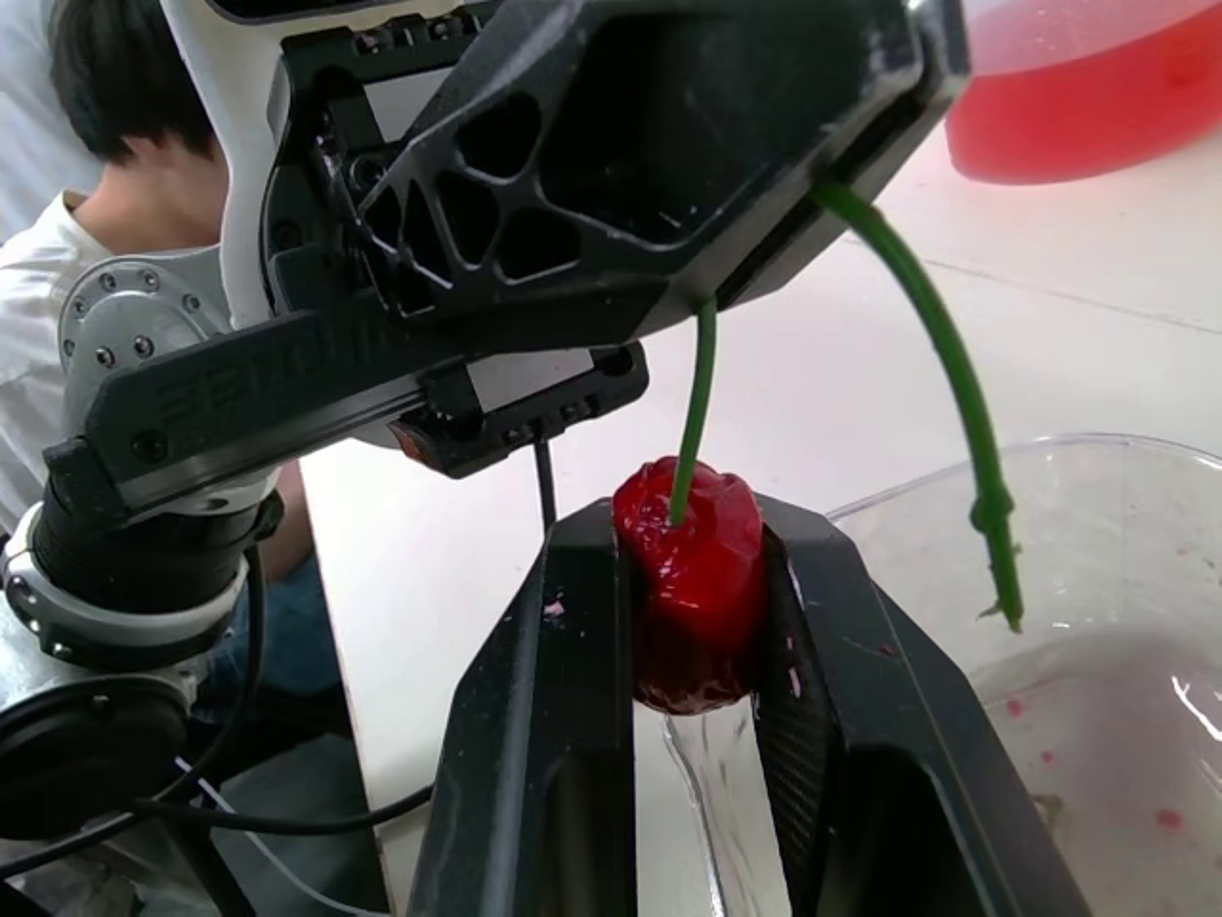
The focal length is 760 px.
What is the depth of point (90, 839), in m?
0.253
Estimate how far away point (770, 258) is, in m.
0.062
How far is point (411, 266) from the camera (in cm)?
7.9
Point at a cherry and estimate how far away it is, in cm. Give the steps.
Position in the image: (686, 581)
Opposite edges: (616, 522), (758, 505)
Span in the image = sqrt((758 - 616)^2 + (522 - 505)^2) = 143 px
Actual span: about 1.5 cm
Depth = focal length * actual span / span in the image = 760 * 1.5 / 143 = 8.0 cm
